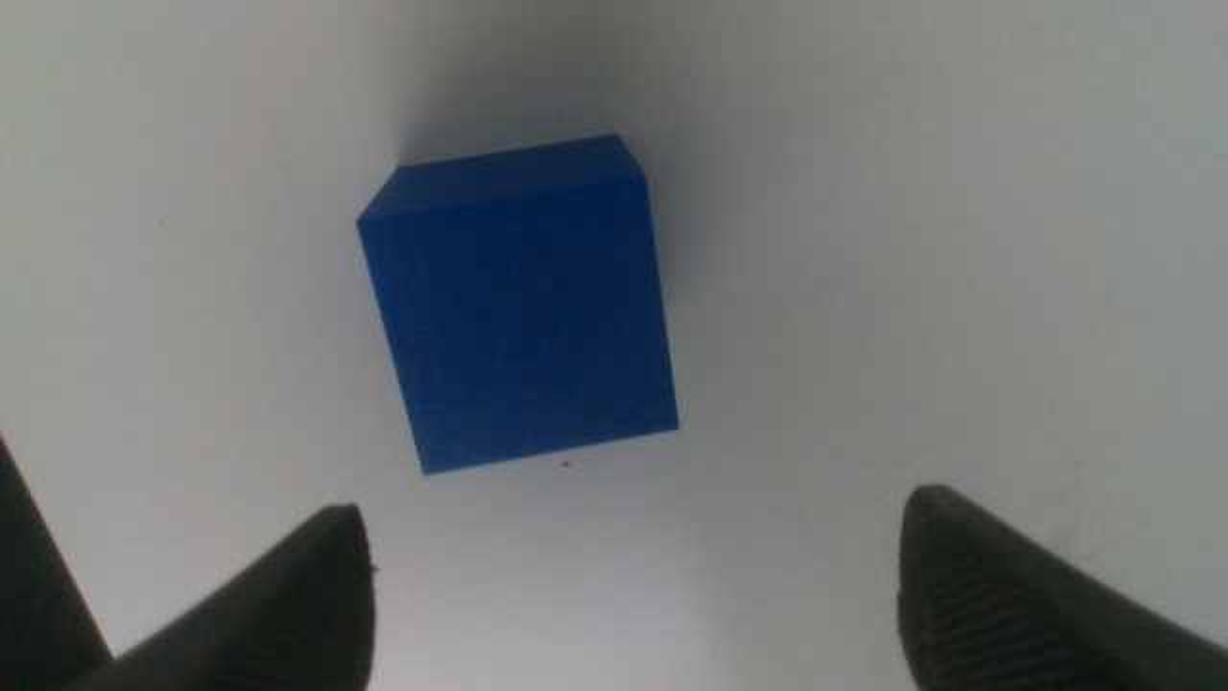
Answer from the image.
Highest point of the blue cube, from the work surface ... 4.2cm.
